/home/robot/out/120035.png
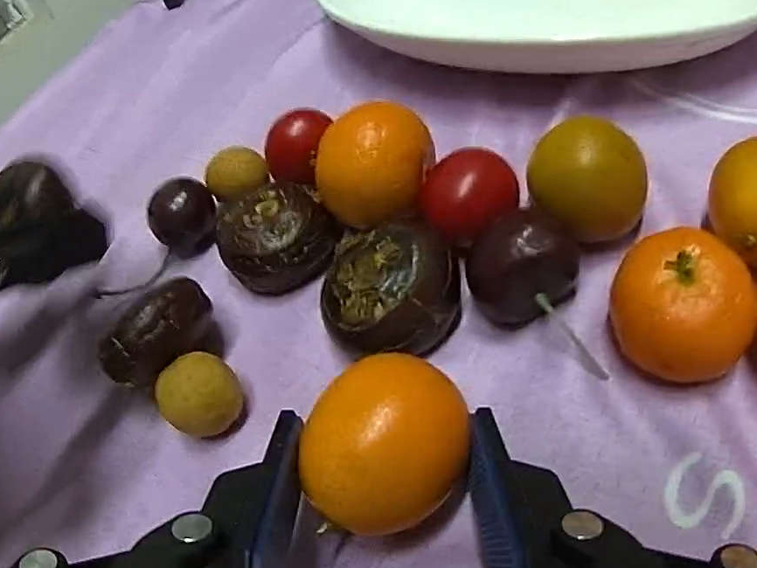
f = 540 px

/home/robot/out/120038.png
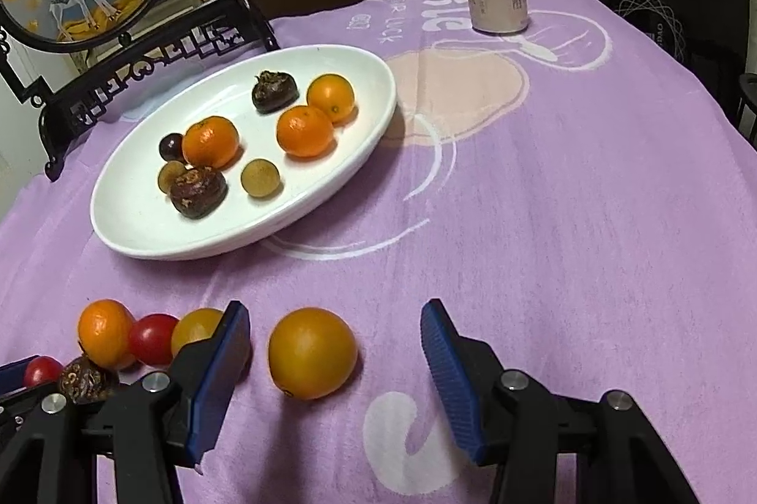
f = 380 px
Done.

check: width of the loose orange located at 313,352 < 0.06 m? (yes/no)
yes

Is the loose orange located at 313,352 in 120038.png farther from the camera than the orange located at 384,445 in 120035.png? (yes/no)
yes

